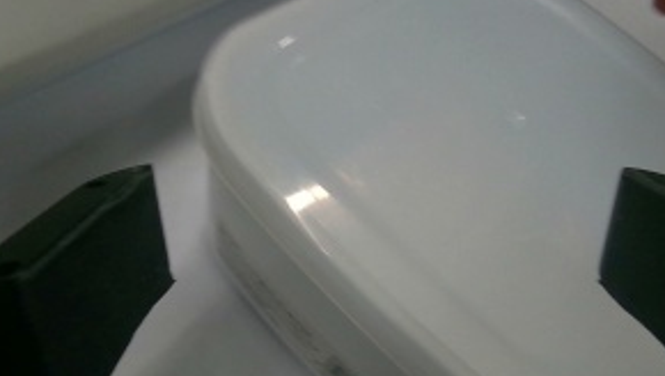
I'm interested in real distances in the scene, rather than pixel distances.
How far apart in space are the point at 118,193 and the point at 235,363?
0.070 meters

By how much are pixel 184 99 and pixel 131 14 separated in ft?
0.108

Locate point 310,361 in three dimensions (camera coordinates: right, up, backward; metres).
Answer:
(-0.006, -0.047, -0.134)

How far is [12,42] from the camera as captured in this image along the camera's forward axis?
15.4 centimetres

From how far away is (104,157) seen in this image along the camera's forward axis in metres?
0.158

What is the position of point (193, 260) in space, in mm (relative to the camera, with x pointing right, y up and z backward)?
(-40, -21, -147)

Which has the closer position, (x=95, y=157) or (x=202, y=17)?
(x=95, y=157)

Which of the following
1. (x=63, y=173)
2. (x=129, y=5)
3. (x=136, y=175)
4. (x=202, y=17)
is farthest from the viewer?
(x=202, y=17)

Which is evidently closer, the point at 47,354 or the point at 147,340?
the point at 47,354

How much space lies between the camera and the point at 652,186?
82mm

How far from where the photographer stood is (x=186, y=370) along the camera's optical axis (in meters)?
0.130

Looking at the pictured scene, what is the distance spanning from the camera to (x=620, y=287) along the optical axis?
89 millimetres

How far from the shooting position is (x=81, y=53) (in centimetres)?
16.6

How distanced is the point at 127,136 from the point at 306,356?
0.091 metres

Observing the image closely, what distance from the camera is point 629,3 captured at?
0.298m

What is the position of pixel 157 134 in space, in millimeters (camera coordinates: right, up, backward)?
(-58, 18, -168)

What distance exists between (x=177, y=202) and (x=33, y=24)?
72 millimetres

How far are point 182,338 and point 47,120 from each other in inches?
3.29

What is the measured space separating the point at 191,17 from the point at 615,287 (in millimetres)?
174

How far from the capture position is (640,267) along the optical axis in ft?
0.275

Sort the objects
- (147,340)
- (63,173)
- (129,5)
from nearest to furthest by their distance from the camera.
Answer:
(147,340) < (63,173) < (129,5)

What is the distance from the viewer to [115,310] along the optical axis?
82 millimetres

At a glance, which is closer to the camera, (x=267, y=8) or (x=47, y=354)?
(x=47, y=354)
